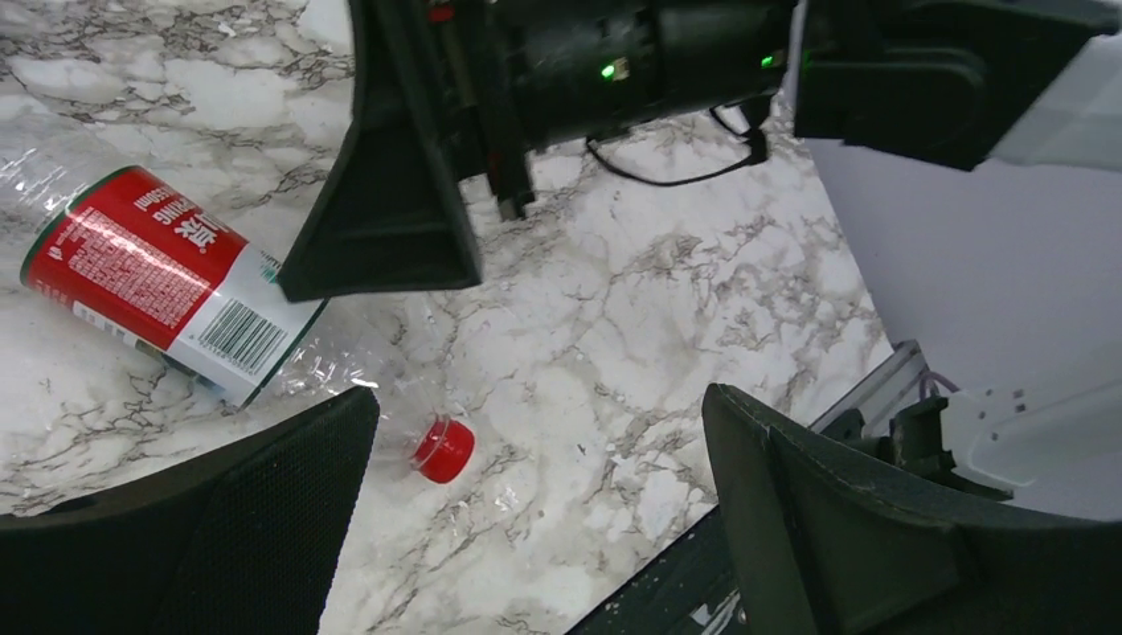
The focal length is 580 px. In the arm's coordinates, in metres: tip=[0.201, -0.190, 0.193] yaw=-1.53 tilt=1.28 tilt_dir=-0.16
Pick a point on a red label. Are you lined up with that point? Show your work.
Red label: at (134, 254)
Spot straight below the gripper: (338, 463)
Gap right in the picture ≈ -0.099 m
Gap up in the picture ≈ 0.064 m
Picture right, in the arm's axes = (cos(yaw), sin(yaw)) = (cos(-1.53), sin(-1.53)) = (0.041, -0.999)
Picture up, in the arm's axes = (-sin(yaw), cos(yaw)) = (0.999, 0.041)
Move = gap right × picture right + gap up × picture up = -0.099 × (0.041, -0.999) + 0.064 × (0.999, 0.041) = (0.060, 0.102) m
Goal = tip + move = (0.201, -0.190) + (0.060, 0.102) = (0.261, -0.088) m
Distance to move = √(0.060² + 0.102²) = 0.118 m
Lined up (within 0.02 m)? 0.118 ≥ 0.02, so no
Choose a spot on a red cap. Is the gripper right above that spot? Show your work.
Red cap: at (442, 455)
Spot straight below the gripper: (338, 463)
Gap right in the picture ≈ 0.040 m
Gap up in the picture ≈ 0.002 m
Picture right, in the arm's axes = (cos(yaw), sin(yaw)) = (cos(-1.53), sin(-1.53)) = (0.041, -0.999)
Picture up, in the arm's axes = (-sin(yaw), cos(yaw)) = (0.999, 0.041)
Move = gap right × picture right + gap up × picture up = 0.040 × (0.041, -0.999) + 0.002 × (0.999, 0.041) = (0.004, -0.040) m
Goal = tip + move = (0.201, -0.190) + (0.004, -0.040) = (0.205, -0.230) m
Distance to move = √(0.004² + (-0.040)²) = 0.040 m
Lined up (within 0.02 m)? 0.040 ≥ 0.02, so no
